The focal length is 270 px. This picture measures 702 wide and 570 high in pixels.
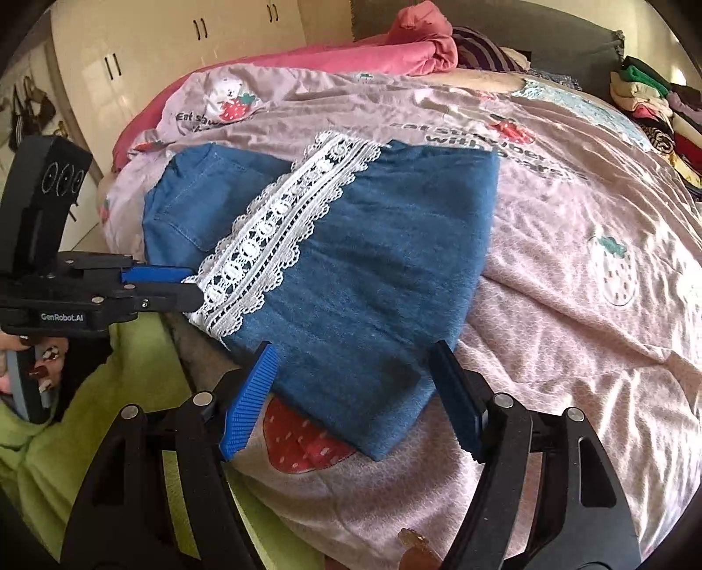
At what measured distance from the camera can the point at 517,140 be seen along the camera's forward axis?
0.901 ft

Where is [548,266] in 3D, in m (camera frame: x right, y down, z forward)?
(0.126, -0.009, 0.139)

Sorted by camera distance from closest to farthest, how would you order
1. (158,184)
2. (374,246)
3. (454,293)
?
(454,293) < (374,246) < (158,184)

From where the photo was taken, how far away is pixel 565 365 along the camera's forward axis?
0.343 feet

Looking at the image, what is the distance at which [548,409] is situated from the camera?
92 millimetres

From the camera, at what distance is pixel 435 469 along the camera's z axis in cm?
9.4

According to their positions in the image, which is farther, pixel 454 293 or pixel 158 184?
pixel 158 184

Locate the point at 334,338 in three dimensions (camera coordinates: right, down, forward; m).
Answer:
(-0.008, 0.029, 0.134)

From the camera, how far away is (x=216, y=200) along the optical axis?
0.759 ft

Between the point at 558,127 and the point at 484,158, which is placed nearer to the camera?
the point at 484,158

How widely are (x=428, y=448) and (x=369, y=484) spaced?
0.108ft

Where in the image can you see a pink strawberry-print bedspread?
(593, 245)

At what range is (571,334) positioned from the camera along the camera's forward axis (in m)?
0.11

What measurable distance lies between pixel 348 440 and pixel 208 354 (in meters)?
0.12

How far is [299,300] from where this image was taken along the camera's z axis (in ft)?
0.49

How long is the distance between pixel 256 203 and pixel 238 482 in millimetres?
200

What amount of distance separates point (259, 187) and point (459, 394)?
0.23 m

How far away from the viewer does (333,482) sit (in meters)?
0.11
